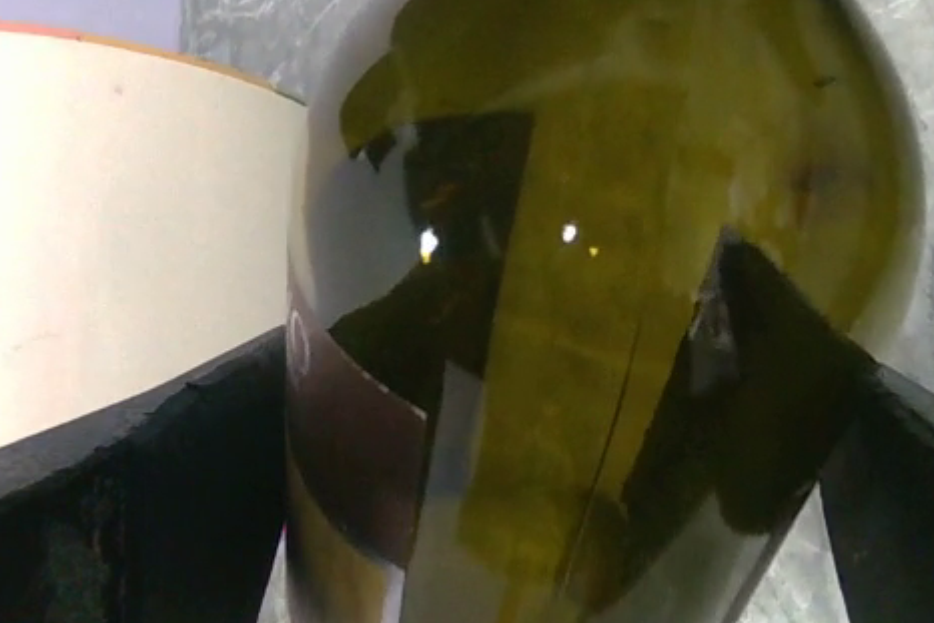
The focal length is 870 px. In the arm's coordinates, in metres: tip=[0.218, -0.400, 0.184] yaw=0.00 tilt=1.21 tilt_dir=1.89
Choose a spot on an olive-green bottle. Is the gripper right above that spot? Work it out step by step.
Olive-green bottle: pixel (610, 105)
Going straight down, the gripper lands at: (920, 390)
Gap right in the image ≈ 0.056 m, ignoring height (the point only appears left of the landing spot because of the viewpoint)
Gap up in the image ≈ 0.015 m
Image right, in the arm's axes = (cos(yaw), sin(yaw)) = (cos(0.00), sin(0.00)) = (1.000, 0.000)
Image up, in the arm's axes = (-sin(yaw), cos(yaw)) = (0.000, 1.000)
Move = gap right × image right + gap up × image up = 0.056 × (1.000, 0.000) + 0.015 × (0.000, 1.000) = (0.056, 0.015) m
Goal = tip + move = (0.218, -0.400) + (0.056, 0.015) = (0.274, -0.385) m
Distance to move = √(0.056² + 0.015²) = 0.058 m
Lined up (within 0.02 m)? 0.058 ≥ 0.02, so no
